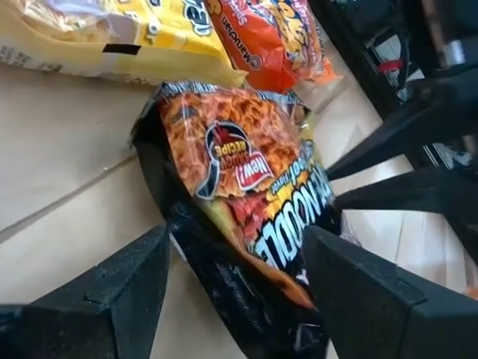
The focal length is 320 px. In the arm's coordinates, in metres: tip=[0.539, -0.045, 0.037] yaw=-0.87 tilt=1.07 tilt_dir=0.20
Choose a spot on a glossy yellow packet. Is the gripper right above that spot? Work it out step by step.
Glossy yellow packet: at (76, 40)
Spot straight below the gripper: (226, 242)
Gap right in the picture ≈ -0.065 m
Gap up in the picture ≈ 0.052 m
Picture right, in the arm's axes = (cos(yaw), sin(yaw)) = (cos(-0.87), sin(-0.87)) = (0.645, -0.764)
Picture up, in the arm's axes = (-sin(yaw), cos(yaw)) = (0.764, 0.645)
Move = gap right × picture right + gap up × picture up = -0.065 × (0.645, -0.764) + 0.052 × (0.764, 0.645) = (-0.002, 0.083) m
Target = tip + move = (0.539, -0.045) + (-0.002, 0.083) = (0.537, 0.038) m
Length of the move = √((-0.002)² + 0.083²) = 0.083 m
Lined up (within 0.02 m)? 0.083 ≥ 0.02, so no
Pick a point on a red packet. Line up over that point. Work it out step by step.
Red packet: at (270, 35)
Spot straight below the gripper: (226, 242)
Gap right in the picture ≈ 0.028 m
Gap up in the picture ≈ 0.127 m
Picture right, in the arm's axes = (cos(yaw), sin(yaw)) = (cos(-0.87), sin(-0.87)) = (0.645, -0.764)
Picture up, in the arm's axes = (-sin(yaw), cos(yaw)) = (0.764, 0.645)
Move = gap right × picture right + gap up × picture up = 0.028 × (0.645, -0.764) + 0.127 × (0.764, 0.645) = (0.115, 0.061) m
Target = tip + move = (0.539, -0.045) + (0.115, 0.061) = (0.654, 0.016) m
Length of the move = √(0.115² + 0.061²) = 0.130 m
Already lined up (within 0.02 m)? 0.130 ≥ 0.02, so no
